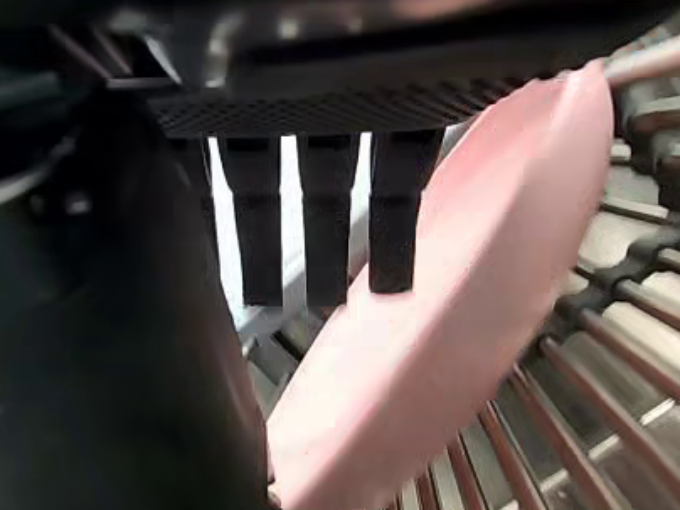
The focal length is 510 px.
point column 566, row 79 depth value: 13.2 cm
line length point column 244, row 409 to point column 238, row 116: 4.1 cm
estimated depth of point column 462, row 110: 7.4 cm
point column 91, row 268 / point column 566, row 79 distance: 12.4 cm
point column 462, row 110 → point column 196, row 238 length: 4.1 cm
estimated depth of point column 91, row 268: 4.8 cm
